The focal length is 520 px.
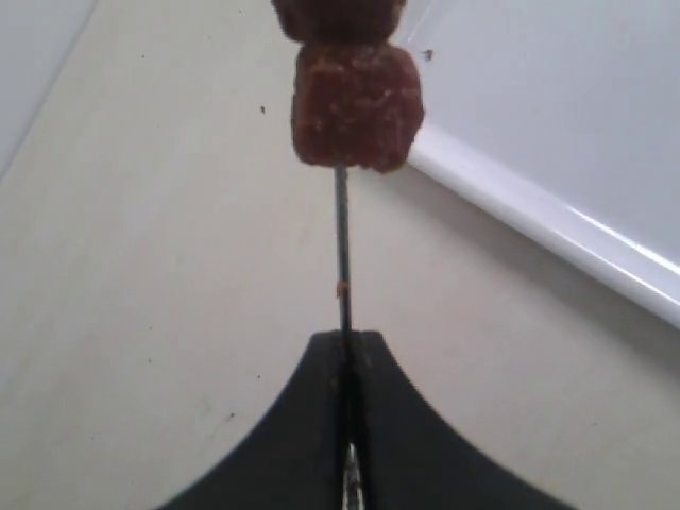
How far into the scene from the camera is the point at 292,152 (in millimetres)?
250

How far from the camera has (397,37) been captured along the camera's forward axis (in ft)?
0.77

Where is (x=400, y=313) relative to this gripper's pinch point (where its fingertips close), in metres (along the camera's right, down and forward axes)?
(0.023, 0.002, 0.092)

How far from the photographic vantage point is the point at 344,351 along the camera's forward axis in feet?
0.34

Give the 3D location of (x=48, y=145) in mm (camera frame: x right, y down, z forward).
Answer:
(-180, -54, 328)

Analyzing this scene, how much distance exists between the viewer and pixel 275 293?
0.24 m

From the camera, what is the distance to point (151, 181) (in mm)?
285

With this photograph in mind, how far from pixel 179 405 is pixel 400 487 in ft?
0.69

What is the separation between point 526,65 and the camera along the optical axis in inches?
8.21

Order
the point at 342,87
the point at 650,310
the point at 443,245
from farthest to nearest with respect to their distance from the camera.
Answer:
the point at 443,245
the point at 650,310
the point at 342,87

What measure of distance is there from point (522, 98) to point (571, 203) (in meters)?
0.05

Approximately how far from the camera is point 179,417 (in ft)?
0.81

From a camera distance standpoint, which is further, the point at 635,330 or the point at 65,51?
the point at 65,51

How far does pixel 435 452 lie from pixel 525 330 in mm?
133

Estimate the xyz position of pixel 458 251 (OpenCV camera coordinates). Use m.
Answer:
(0.048, 0.008, 0.207)

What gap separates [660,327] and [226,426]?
0.580 feet

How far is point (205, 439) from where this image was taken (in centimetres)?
23.9

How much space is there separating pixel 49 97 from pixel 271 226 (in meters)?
0.20

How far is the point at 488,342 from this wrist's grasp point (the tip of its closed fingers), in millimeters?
94

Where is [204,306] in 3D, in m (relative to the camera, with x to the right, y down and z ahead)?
(-0.065, 0.036, 0.254)

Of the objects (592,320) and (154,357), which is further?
(154,357)

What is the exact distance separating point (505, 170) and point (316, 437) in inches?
6.10

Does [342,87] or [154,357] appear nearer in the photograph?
[342,87]

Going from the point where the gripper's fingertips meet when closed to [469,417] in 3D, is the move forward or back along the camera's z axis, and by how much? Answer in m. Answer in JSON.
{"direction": "forward", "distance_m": 0.074}

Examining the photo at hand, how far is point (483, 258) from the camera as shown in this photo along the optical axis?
0.20 m

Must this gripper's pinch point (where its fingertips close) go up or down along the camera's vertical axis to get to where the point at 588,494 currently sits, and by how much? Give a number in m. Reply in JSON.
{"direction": "down", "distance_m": 0.055}

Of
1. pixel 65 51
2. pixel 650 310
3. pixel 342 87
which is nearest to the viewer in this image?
pixel 342 87
